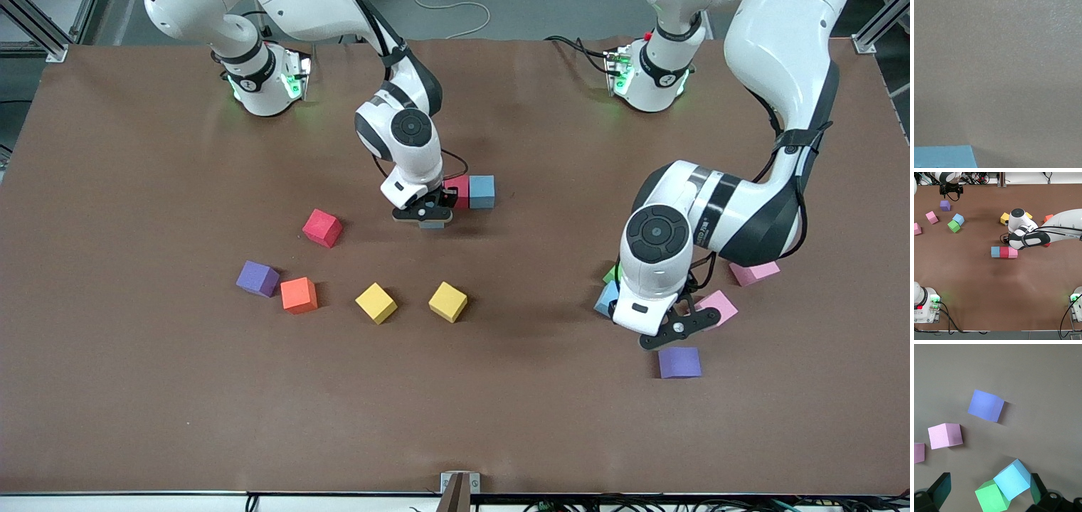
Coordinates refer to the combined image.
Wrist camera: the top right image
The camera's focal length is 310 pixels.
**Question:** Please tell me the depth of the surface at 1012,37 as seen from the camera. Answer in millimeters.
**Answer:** Around 178 mm.

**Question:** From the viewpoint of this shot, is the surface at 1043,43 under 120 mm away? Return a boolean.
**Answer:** false

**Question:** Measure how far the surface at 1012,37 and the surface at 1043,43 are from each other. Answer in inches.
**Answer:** Looks like 0.7 in.

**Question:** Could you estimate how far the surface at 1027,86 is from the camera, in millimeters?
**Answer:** Estimated at 182 mm.

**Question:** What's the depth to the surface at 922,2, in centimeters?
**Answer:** 16.7 cm from the camera.

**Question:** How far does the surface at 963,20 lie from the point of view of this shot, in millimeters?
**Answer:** Approximately 172 mm.

